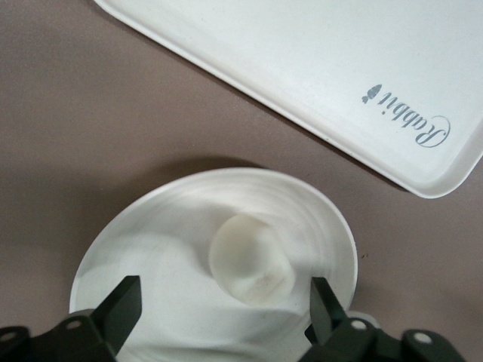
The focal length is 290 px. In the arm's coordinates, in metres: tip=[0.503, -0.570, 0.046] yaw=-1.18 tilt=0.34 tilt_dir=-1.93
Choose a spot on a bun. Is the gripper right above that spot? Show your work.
Bun: pixel (249, 259)
Going straight down, the gripper lands at: (216, 263)
Error right in the image ≈ 0.020 m
Error up in the image ≈ 0.006 m
Image right, in the arm's axes = (cos(yaw), sin(yaw)) = (cos(-1.18), sin(-1.18)) = (0.381, -0.925)
Image up, in the arm's axes = (-sin(yaw), cos(yaw)) = (0.925, 0.381)
Move = error right · image right + error up · image up = 0.020 · (0.381, -0.925) + 0.006 · (0.925, 0.381) = (0.013, -0.016) m
Target = tip + move = (0.503, -0.570) + (0.013, -0.016) = (0.516, -0.586) m
Length of the move = √(0.013² + (-0.016)²) = 0.021 m
Lined up (within 0.02 m)? 0.021 ≥ 0.02, so no
